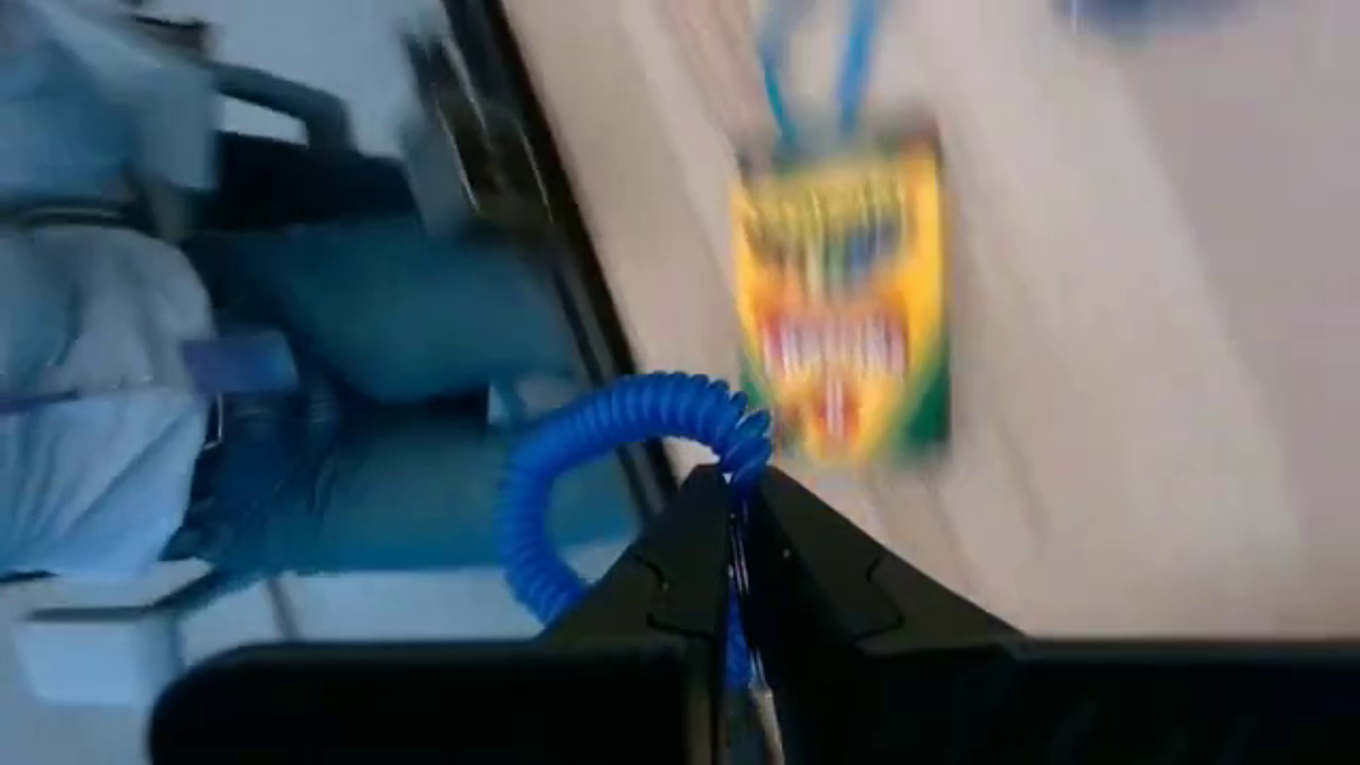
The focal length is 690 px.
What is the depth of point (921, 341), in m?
0.230
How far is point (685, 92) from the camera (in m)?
0.265
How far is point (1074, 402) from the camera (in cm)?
22.1
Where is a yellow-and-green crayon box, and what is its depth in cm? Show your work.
Location: (838, 298)
Endpoints: (835, 155), (849, 463)
Size in the image = √((849 − 835)² + (463 − 155)²) = 308 px
Real size ≈ 10.8 cm
Depth = focal length × real size / size in the image = 690 × 10.8 / 308 = 24.2 cm
